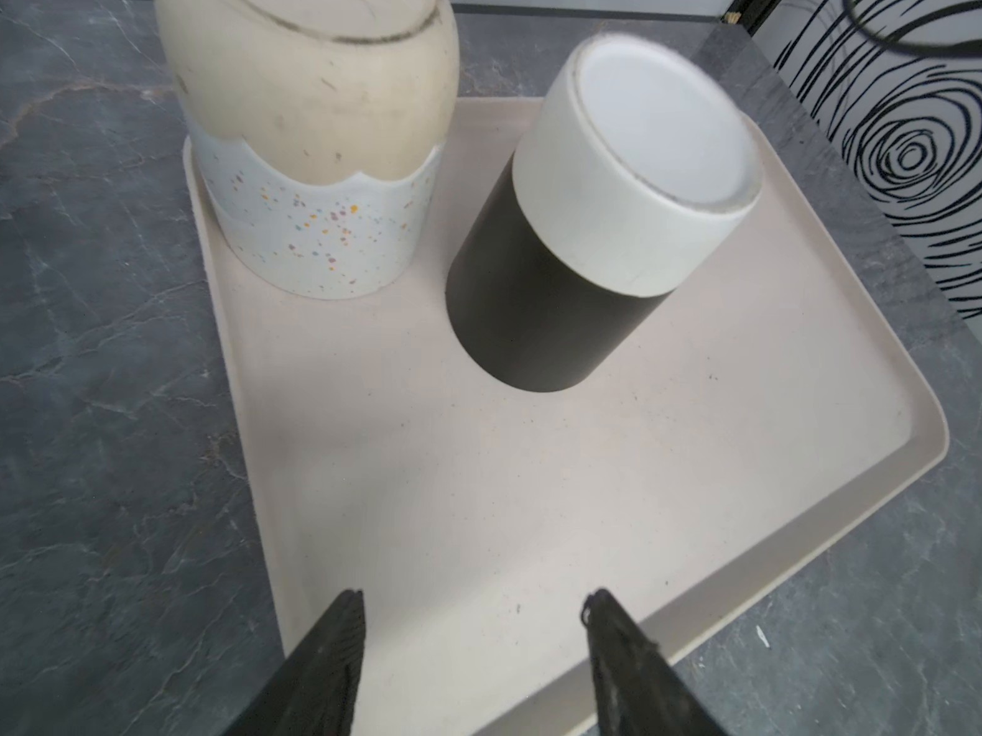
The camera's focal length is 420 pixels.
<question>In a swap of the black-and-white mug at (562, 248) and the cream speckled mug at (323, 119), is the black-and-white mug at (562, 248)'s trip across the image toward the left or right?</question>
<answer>left</answer>
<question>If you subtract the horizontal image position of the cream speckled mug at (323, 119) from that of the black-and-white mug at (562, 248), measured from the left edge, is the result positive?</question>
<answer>yes</answer>
